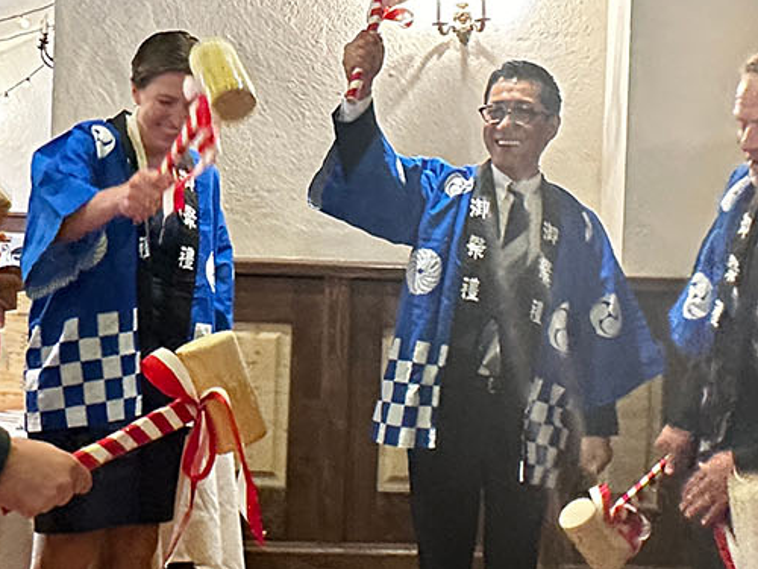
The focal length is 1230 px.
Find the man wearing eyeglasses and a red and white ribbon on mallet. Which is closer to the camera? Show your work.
Man wearing eyeglasses: pixel (487, 330), depth: about 282.9 cm
Red and white ribbon on mallet: pixel (196, 414), depth: about 228.6 cm
Compare the depths: 228.6 < 282.9
Closer to the camera: red and white ribbon on mallet
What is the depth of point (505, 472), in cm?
283.5
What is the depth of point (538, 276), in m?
2.765
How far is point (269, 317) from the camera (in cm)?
333.0
